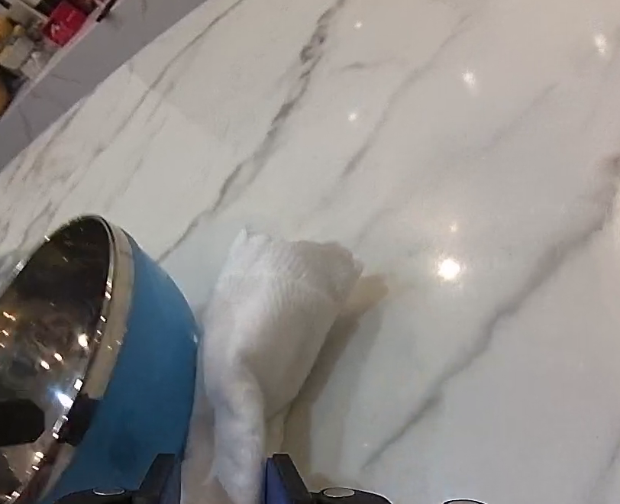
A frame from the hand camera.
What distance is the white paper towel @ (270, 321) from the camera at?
16.0 centimeters
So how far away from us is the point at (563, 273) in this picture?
15.0 centimeters
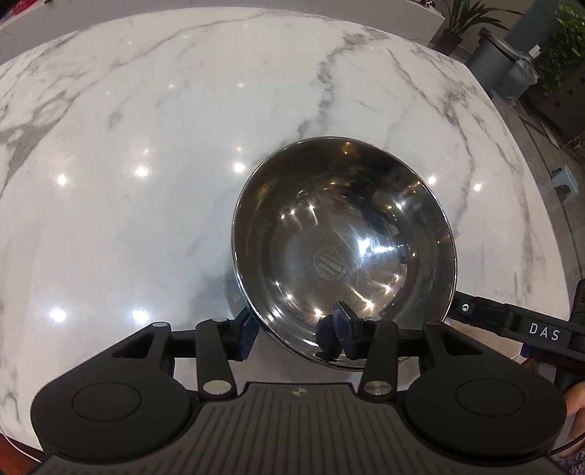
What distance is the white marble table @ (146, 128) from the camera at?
20.0 centimeters
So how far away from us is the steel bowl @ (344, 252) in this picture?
17.1 centimeters
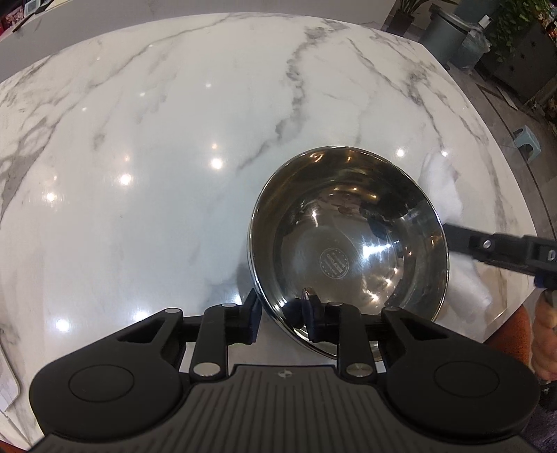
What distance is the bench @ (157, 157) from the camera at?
20.2 centimeters
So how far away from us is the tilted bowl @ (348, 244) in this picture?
18.7 centimeters
